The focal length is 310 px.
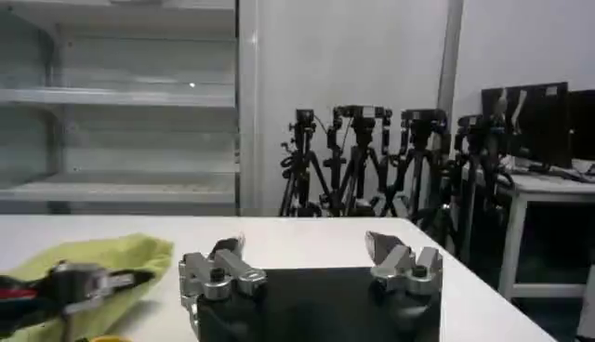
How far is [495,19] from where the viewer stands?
1.71 metres

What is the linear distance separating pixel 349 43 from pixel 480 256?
1266 millimetres

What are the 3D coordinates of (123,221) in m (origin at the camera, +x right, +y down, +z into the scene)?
(-0.402, 0.101, 0.690)

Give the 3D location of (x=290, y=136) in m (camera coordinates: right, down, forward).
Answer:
(-0.061, -0.227, 1.724)

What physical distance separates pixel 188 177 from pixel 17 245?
2.890 feet

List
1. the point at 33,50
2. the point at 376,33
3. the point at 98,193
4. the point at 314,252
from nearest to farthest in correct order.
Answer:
1. the point at 314,252
2. the point at 98,193
3. the point at 33,50
4. the point at 376,33

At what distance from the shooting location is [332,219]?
74.7 cm

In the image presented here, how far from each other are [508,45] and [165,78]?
6.166 ft

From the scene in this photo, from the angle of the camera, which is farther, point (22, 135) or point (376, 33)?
point (376, 33)

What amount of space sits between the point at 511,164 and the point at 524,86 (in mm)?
459

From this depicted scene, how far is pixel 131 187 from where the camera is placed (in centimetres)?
124.3

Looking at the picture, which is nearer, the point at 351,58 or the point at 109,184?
the point at 109,184

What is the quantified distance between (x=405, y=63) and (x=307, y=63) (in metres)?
0.56

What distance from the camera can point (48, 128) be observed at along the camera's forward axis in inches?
56.00

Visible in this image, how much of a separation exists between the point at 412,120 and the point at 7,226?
1.39m

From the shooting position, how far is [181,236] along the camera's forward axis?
2.024 feet

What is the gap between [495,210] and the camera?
1253 mm

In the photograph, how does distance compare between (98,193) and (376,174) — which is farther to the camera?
(376,174)

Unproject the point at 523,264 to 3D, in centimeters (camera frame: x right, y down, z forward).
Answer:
(99.3, 39.0, 135.9)

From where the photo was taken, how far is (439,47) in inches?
68.28

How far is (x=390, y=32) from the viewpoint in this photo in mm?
1696

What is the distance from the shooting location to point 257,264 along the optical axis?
51.4cm

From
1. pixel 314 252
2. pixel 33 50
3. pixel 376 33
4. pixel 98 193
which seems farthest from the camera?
pixel 376 33
